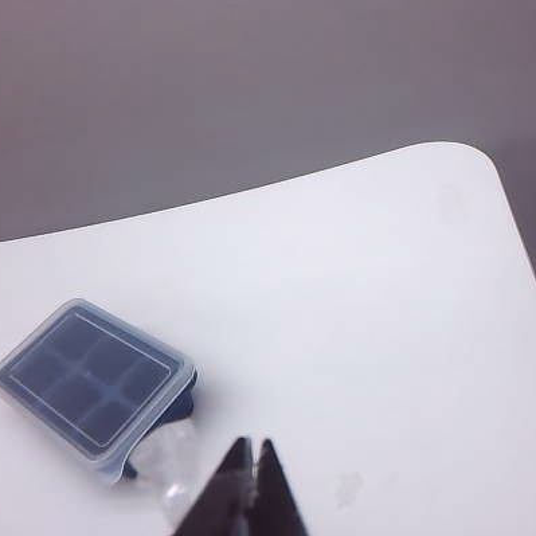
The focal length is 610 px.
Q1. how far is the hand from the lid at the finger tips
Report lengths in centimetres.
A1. 26.5cm

